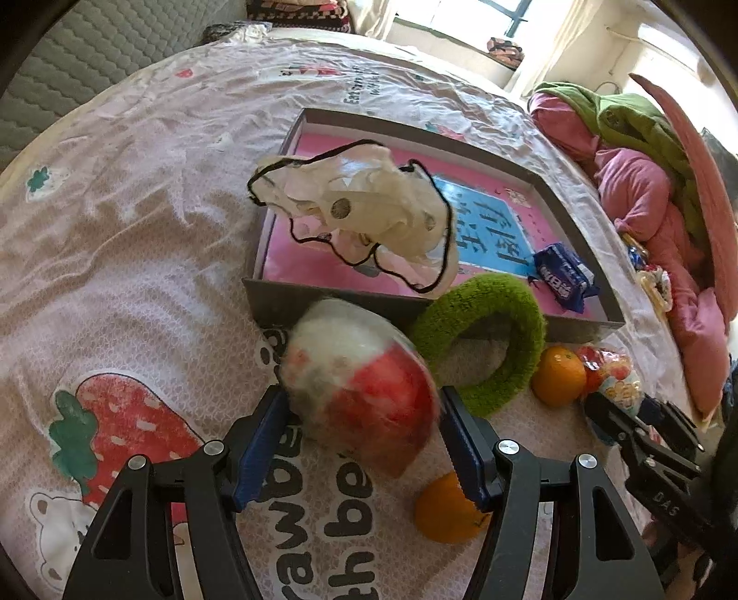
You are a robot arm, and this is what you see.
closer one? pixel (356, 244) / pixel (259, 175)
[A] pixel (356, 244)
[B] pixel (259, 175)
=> [B] pixel (259, 175)
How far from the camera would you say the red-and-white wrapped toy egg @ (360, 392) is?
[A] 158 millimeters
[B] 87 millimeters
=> [B] 87 millimeters
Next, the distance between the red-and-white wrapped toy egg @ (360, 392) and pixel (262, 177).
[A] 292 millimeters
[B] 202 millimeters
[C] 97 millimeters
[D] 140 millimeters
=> [C] 97 millimeters
